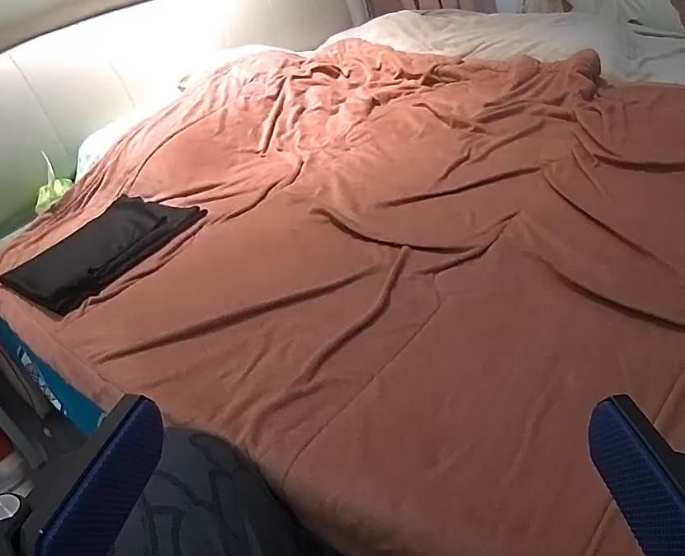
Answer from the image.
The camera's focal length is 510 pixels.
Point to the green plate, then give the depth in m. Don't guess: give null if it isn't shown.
null
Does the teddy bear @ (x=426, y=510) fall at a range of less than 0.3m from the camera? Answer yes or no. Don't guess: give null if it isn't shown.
null
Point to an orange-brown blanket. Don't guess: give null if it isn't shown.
(x=548, y=275)
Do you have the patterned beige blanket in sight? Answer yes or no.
No
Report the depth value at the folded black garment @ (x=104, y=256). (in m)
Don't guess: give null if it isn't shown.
It's about 0.560m away.
